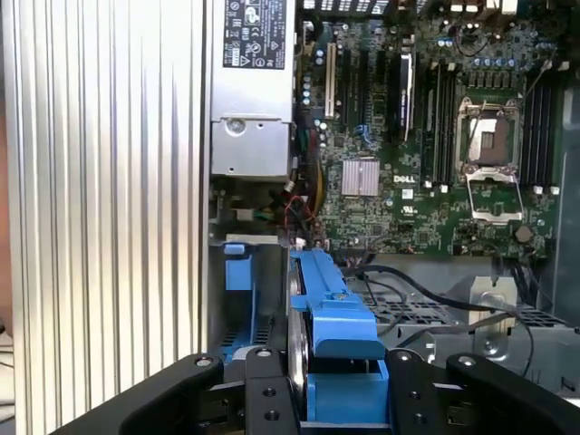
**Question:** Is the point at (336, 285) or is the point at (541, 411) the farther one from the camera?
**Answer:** The point at (336, 285) is deeper.

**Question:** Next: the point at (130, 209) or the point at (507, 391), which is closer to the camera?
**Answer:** the point at (507, 391)

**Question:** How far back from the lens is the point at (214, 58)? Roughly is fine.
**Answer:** Roughly 29 cm from the viewpoint.

